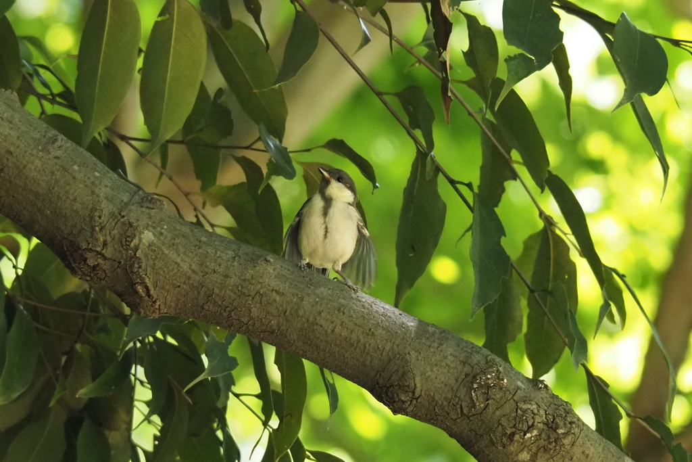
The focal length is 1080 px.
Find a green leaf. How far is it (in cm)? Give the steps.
Position in the image: (418, 226)
Endpoints: (397, 306), (425, 155)
Size in pixels = sqrt((425 - 397)**2 + (306 - 155)**2) = 154 px
Actual size ~ 10.0 cm
Distance from the camera = focal length * actual size / size in pixels = 1080 * 10.0 / 154 = 70.1 cm
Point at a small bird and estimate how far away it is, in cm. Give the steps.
Position in the image: (334, 233)
Endpoints: (319, 167), (353, 290)
Size in pixels = sqrt((353 - 319)**2 + (290 - 167)**2) = 128 px
Actual size ~ 9.7 cm
Distance from the camera = focal length * actual size / size in pixels = 1080 * 9.7 / 128 = 81.8 cm
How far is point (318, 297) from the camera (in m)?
0.61
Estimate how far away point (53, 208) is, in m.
0.59
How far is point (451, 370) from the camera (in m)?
0.61
